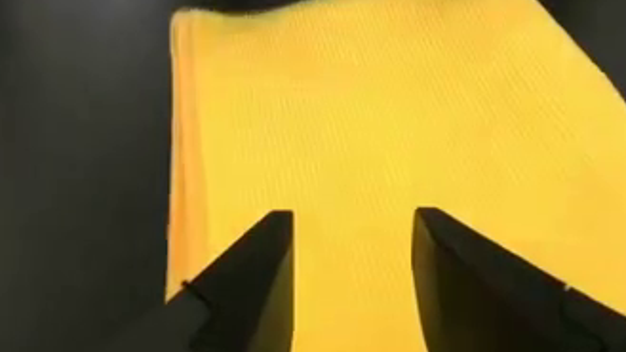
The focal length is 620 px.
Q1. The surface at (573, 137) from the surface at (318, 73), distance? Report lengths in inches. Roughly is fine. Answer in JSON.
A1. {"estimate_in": 4}

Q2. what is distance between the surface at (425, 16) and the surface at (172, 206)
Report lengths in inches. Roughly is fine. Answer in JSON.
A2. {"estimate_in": 5}

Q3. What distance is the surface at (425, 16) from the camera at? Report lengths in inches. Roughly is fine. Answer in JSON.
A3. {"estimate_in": 10}

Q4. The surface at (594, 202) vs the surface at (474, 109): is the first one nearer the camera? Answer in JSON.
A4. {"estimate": true}

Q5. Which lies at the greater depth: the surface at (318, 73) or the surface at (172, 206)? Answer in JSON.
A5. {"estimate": "surface at (318, 73)"}

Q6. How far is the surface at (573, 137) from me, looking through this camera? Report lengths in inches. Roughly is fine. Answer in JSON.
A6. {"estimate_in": 8}

